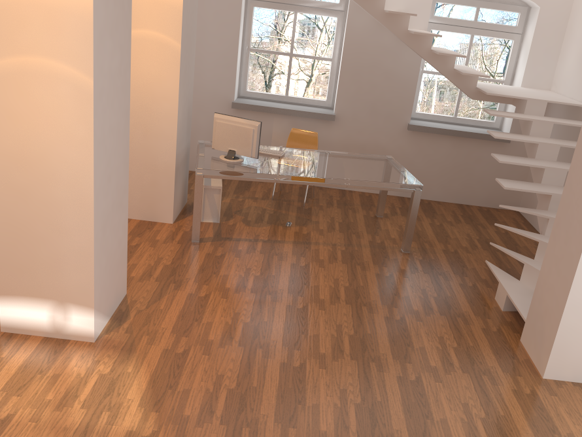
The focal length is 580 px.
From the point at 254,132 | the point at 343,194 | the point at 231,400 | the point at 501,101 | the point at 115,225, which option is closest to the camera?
the point at 231,400

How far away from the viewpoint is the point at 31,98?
3.39 metres

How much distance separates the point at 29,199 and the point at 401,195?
206 inches

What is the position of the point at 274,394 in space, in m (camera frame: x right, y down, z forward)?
(-0.10, 1.10, 3.65)

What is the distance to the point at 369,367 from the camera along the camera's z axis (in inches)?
159

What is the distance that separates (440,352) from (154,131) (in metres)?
3.37

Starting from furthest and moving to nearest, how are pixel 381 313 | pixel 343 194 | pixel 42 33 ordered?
pixel 343 194
pixel 381 313
pixel 42 33

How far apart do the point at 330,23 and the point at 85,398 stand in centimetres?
723

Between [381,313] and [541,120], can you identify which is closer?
[381,313]

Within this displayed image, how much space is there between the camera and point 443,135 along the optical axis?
7.52 meters

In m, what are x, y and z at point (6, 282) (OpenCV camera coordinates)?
(-1.85, 0.41, 3.83)

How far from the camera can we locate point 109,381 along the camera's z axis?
3604mm

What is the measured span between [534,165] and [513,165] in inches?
84.5

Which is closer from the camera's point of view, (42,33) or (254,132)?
(42,33)

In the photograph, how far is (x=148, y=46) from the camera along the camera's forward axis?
5.43 meters

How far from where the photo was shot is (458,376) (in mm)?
4046

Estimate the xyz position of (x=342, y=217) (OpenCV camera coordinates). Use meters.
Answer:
(0.61, -0.01, 6.80)

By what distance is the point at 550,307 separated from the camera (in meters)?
4.15

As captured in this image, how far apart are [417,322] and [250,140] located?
2.37 metres

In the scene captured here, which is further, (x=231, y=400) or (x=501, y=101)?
(x=501, y=101)

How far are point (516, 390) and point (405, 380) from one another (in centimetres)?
78

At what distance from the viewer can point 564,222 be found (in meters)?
4.09

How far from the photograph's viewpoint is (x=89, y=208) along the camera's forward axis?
142 inches
